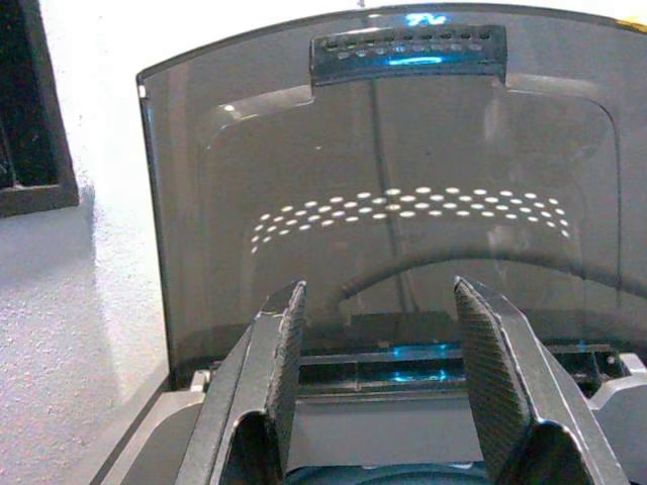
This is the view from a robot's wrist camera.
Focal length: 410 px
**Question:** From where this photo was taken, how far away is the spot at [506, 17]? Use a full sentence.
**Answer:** The range from the camera to the spot at [506, 17] is 294 mm.

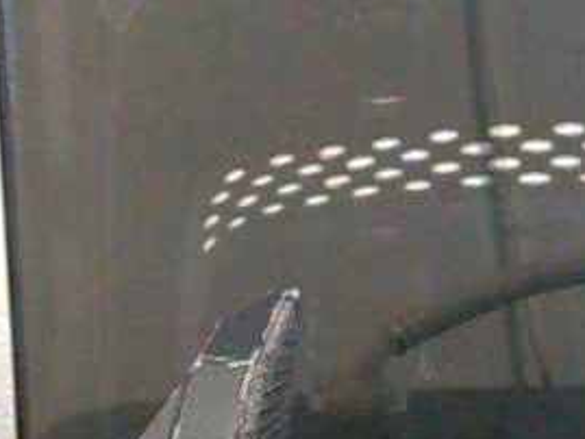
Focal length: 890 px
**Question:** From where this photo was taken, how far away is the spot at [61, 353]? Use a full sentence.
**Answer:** The range from the camera to the spot at [61, 353] is 348 mm.

